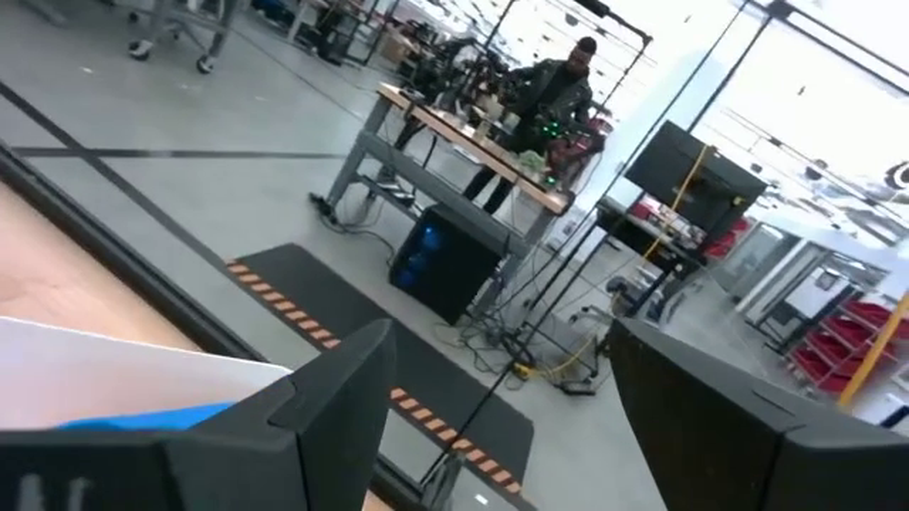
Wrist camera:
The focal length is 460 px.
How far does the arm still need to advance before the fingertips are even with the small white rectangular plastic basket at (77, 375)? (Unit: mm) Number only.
127
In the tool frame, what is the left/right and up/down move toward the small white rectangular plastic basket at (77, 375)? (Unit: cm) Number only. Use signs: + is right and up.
(-23.1, -10.0)
